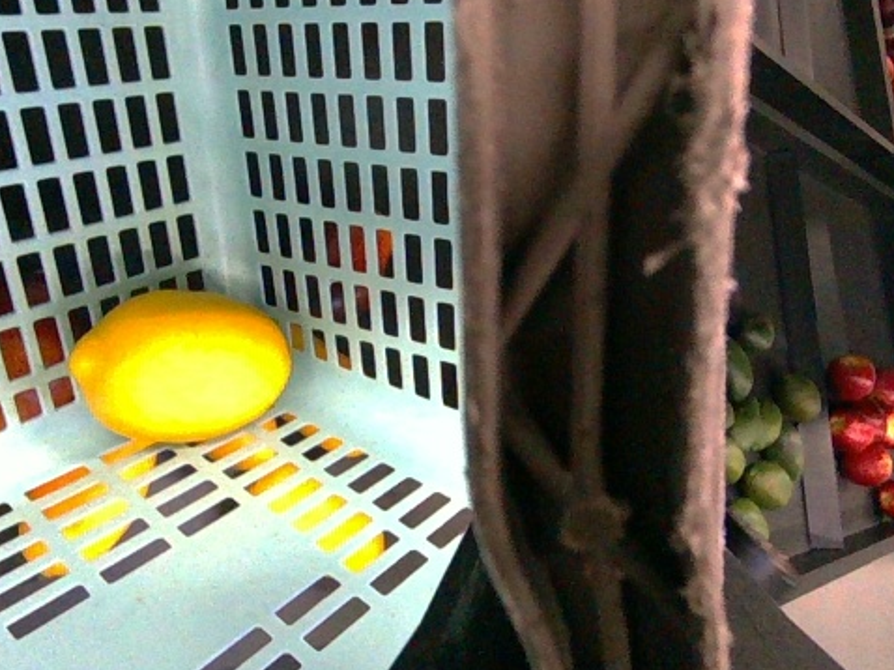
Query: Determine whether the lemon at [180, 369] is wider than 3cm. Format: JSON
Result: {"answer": true}
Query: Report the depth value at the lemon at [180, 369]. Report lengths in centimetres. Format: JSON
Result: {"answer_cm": 28}
